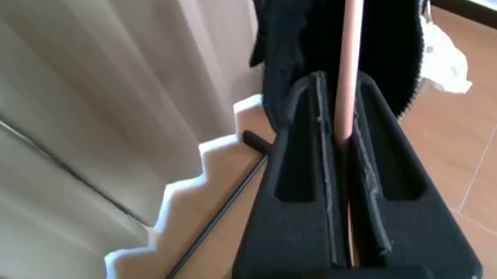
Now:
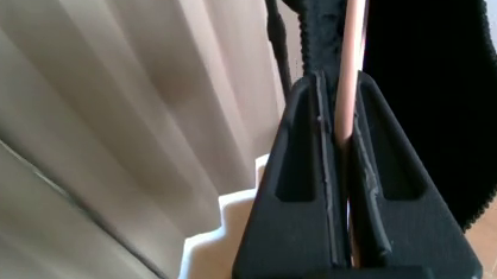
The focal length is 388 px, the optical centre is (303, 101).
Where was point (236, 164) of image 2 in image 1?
[215, 110]
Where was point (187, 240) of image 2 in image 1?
[167, 187]
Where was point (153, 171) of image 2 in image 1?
[128, 118]
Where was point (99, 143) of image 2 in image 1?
[68, 89]
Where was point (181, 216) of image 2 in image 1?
[160, 164]
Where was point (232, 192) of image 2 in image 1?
[212, 139]
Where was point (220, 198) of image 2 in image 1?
[200, 146]
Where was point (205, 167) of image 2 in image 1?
[181, 114]
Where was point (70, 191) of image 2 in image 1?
[41, 140]
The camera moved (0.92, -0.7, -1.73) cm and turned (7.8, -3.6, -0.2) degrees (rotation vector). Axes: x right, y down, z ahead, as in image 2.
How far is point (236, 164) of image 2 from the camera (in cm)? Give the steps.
Same point in image 1: (215, 110)
Lens distortion: small
Without the rotation = (215, 110) rotated by (-7.8, 3.6, 0.2) degrees = (239, 163)
Parallax in x = 239 − 236 = 3 px, too small to triangulate
Depth by eye ≈ 127.2 cm
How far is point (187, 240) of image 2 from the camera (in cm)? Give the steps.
Same point in image 1: (167, 187)
Lens distortion: small
Without the rotation = (167, 187) rotated by (-7.8, 3.6, 0.2) degrees = (189, 242)
Parallax in x = 189 − 187 = 2 px, too small to triangulate
Depth by eye ≈ 127.9 cm
